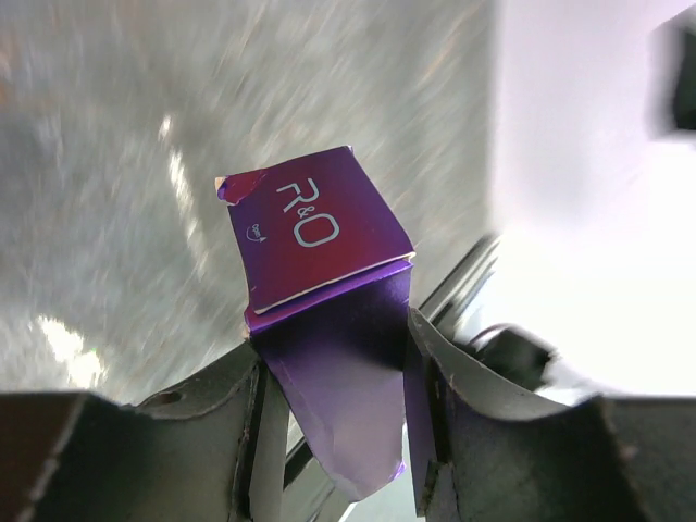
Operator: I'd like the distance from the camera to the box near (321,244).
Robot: 3.9 inches
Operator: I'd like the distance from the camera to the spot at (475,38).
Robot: 21.7 inches
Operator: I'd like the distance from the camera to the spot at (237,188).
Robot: 4.3 inches
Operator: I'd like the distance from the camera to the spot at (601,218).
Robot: 26.6 inches
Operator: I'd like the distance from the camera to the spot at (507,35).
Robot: 24.2 inches
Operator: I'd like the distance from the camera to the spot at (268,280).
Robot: 3.7 inches
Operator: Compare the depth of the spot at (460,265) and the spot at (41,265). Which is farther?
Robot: the spot at (460,265)
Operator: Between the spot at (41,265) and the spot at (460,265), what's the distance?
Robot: 23.2 inches
